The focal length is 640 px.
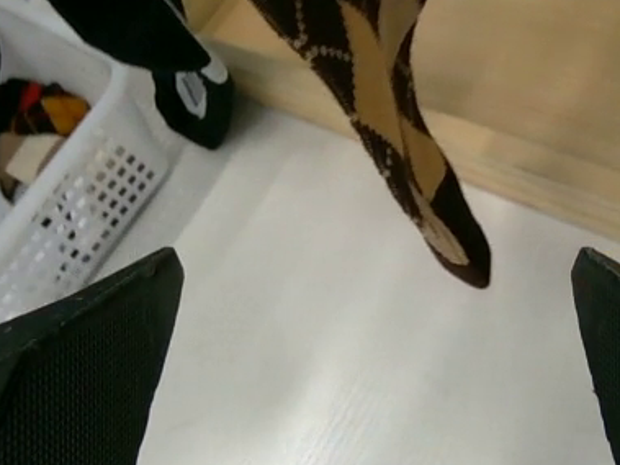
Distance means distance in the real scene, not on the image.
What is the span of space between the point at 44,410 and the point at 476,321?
0.918 feet

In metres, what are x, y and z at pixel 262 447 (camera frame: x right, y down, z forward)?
(-0.025, 0.120, 0.376)

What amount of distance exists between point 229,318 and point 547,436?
207mm

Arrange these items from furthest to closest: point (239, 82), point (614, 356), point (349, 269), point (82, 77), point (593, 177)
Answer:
point (82, 77), point (239, 82), point (349, 269), point (593, 177), point (614, 356)

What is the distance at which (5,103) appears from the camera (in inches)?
22.63

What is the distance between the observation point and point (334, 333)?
38.3 cm

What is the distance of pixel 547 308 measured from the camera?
330 mm

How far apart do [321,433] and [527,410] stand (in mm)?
113

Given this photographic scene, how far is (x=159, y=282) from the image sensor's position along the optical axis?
0.464ft

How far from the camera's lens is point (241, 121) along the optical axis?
1.620 ft

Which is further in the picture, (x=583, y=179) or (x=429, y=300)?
(x=429, y=300)

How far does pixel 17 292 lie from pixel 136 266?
33.8cm

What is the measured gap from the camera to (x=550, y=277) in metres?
0.34

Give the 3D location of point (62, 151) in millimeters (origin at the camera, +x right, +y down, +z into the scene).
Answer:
(-145, -49, 397)

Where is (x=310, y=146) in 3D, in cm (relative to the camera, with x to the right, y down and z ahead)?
(0.1, -6.1, 45.2)

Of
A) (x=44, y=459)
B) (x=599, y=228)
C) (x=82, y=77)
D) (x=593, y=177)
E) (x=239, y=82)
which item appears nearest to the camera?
(x=44, y=459)

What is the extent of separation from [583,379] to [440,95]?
19.9 cm

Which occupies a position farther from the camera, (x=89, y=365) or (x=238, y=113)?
(x=238, y=113)

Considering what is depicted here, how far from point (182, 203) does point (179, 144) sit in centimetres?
5.6

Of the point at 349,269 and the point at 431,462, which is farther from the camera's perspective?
the point at 349,269

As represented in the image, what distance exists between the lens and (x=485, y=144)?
32.9 cm

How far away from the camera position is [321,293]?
1.307 ft

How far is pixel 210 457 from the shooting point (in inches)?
15.29
